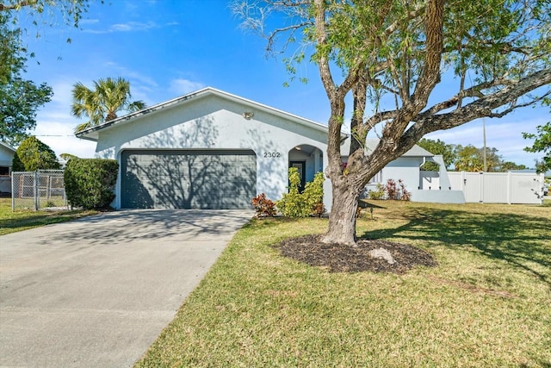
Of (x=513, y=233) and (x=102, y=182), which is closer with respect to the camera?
(x=513, y=233)

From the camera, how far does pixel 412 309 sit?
12.0ft

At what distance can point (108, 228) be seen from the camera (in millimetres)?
8898

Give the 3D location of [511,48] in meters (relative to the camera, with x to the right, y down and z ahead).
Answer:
(4.29, -2.45, 5.40)

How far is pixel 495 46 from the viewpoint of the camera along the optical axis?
17.1ft

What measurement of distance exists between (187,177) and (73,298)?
9.72m

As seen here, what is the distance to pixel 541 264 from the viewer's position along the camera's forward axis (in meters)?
5.75

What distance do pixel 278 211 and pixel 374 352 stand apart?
9047 mm

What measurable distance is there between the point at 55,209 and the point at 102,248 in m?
8.39

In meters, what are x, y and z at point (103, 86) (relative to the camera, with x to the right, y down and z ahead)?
(-10.86, -6.15, 18.83)

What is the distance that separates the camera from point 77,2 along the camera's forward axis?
28.5ft

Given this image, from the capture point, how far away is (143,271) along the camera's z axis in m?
5.11

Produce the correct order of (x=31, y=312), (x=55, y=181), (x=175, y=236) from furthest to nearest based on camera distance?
(x=55, y=181)
(x=175, y=236)
(x=31, y=312)

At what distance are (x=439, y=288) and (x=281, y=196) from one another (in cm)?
884

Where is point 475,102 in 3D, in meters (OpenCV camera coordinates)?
(3.38, -1.37, 5.02)

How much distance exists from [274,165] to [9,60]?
923 cm

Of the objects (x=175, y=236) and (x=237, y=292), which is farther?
(x=175, y=236)

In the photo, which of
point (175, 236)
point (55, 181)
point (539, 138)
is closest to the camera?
point (175, 236)

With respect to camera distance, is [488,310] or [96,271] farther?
[96,271]

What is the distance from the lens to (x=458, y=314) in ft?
11.7

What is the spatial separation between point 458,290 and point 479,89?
3.59 meters

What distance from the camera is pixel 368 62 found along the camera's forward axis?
4.89m

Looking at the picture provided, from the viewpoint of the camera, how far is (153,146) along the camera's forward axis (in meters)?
13.1
